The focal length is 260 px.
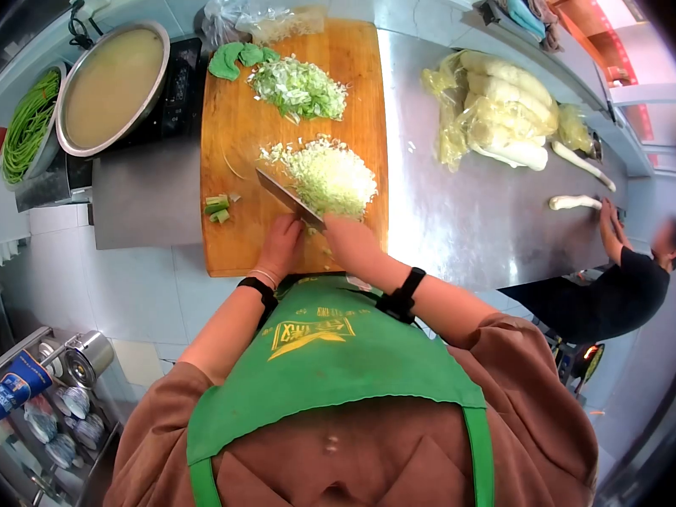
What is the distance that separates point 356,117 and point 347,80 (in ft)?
0.331

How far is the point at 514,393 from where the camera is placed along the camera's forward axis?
0.186 metres

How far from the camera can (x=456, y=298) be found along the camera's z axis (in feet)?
1.132

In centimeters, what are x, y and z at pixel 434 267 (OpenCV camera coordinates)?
(26.9, 3.9, 69.1)

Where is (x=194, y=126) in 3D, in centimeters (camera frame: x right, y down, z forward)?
(-32.4, -29.2, 47.9)

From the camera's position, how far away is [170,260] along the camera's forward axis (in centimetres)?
121.8

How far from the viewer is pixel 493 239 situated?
0.717 meters

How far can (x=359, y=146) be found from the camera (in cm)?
56.1

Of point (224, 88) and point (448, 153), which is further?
point (448, 153)

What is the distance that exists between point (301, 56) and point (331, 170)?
31.5 centimetres

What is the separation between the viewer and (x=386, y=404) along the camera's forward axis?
162 mm

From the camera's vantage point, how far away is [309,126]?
532 millimetres

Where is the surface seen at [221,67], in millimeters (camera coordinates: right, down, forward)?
(-265, -438, 447)

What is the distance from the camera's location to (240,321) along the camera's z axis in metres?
0.381

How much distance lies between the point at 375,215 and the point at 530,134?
53.1 centimetres

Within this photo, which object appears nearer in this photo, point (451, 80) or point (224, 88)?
point (224, 88)

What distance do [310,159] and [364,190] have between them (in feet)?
0.450

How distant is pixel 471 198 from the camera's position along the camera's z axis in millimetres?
678

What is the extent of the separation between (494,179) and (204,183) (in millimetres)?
822

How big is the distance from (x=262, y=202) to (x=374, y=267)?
0.302 metres
